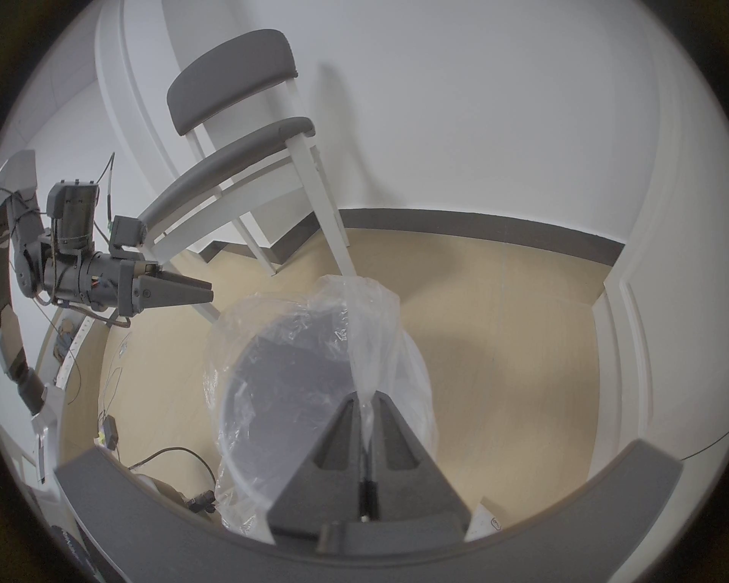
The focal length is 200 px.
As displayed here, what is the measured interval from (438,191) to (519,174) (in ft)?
0.802

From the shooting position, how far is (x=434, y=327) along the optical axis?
0.439 meters

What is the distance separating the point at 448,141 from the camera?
0.427 metres

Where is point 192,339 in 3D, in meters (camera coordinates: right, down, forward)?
(-0.719, 0.197, 0.650)

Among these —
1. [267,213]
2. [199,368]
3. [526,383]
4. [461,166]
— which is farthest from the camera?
[267,213]

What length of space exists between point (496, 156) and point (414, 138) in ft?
0.766

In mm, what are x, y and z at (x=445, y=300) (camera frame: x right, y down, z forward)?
(207, 22, 479)

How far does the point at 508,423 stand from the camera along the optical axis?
263 millimetres

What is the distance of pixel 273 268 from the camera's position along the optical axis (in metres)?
0.755

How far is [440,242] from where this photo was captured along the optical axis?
63.3 cm

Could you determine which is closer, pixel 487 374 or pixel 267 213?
pixel 487 374

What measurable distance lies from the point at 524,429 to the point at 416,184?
2.260 ft

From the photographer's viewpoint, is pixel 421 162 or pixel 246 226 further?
pixel 246 226

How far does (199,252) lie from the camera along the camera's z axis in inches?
43.27

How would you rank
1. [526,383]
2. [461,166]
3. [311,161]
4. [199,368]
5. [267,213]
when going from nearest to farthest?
[311,161], [526,383], [461,166], [199,368], [267,213]

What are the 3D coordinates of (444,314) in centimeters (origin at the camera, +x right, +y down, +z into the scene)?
(19.6, 5.3, 45.4)

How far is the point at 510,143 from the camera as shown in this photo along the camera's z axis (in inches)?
13.69

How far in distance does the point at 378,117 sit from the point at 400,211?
0.322 m

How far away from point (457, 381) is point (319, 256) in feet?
2.100

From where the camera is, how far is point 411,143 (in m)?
0.481

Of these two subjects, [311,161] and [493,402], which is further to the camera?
[493,402]

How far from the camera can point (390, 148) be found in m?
0.521

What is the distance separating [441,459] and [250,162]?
53.7 cm
